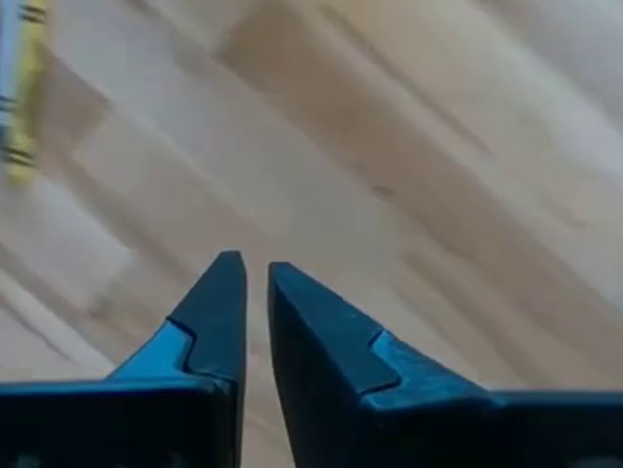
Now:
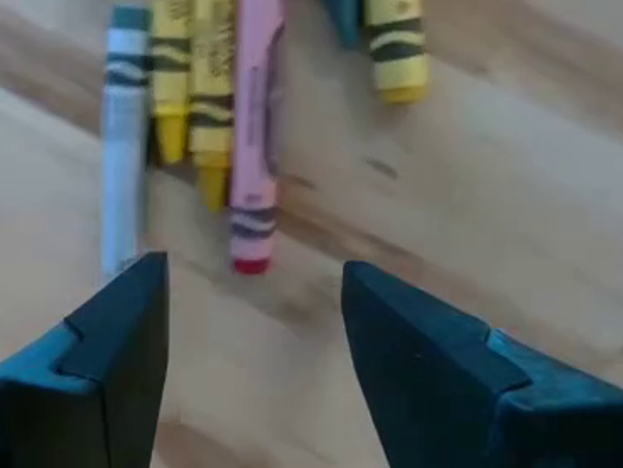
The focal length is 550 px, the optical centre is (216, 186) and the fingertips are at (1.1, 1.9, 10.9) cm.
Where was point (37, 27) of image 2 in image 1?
out of view
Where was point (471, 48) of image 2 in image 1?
[50, 169]
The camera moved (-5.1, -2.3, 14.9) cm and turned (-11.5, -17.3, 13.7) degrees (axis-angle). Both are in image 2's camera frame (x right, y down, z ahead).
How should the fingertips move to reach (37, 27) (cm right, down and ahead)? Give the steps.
Same point in image 1: out of view, so can't triangulate
Depth by eye ≈ 11.8 cm
Right of the camera = (x − centre x) × depth ÷ focal length = (37 − 216) × 11.8 ÷ 550 = -3.8 cm
Down from the camera = (y − centre y) × depth ÷ focal length = (27 − 186) × 11.8 ÷ 550 = -3.4 cm
Offset = (right, down, depth) − fingertips = (-3.8, -3.4, 11.8) − (1.1, 1.9, 10.9) = (-4.9, -5.3, 0.9) cm
Between the fingers? no
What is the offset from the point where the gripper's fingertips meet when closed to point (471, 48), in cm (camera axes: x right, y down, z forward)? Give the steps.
Same point in image 1: (50, 169)
Lens distortion: small
Without the rotation = (50, 169) rotated by (11.5, 17.3, -13.7) degrees = (206, 80)
Parallax in x = 206 − 471 = -265 px
Pixels from centre = 206 − 216 = -10 px
Depth = (focal length × move right − pixels from centre × move ahead) ÷ parallax = (550 × (-5.1) − (-10) × 14.9) ÷ (-265) = (-2805 − (-149)) ÷ (-265) = -2656 ÷ (-265) = 10.0 cm
Right of the camera = (x − centre x) × depth ÷ focal length = (471 − 216) × 10.0 ÷ 550 = 4.6 cm
Down from the camera = (y − centre y) × depth ÷ focal length = (48 − 186) × 10.0 ÷ 550 = -2.5 cm
Offset = (right, down, depth) − fingertips = (4.6, -2.5, 10.0) − (1.1, 1.9, 10.9) = (3.5, -4.4, -0.9) cm
Between the fingers? no
